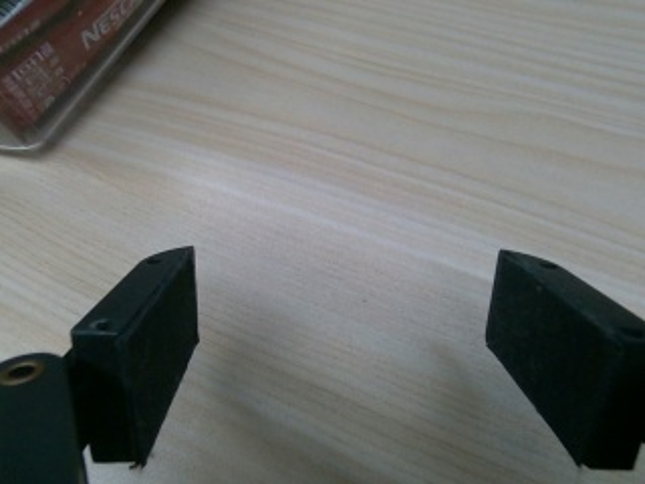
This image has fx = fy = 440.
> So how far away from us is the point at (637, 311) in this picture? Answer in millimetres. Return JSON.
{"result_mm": 124}
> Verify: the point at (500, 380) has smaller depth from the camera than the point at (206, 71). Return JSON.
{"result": true}
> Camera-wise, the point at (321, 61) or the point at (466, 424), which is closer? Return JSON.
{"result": "point at (466, 424)"}
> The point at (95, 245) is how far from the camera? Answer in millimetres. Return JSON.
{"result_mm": 126}
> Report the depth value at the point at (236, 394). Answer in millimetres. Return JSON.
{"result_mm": 108}
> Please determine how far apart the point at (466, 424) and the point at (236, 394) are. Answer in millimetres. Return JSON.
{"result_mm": 56}
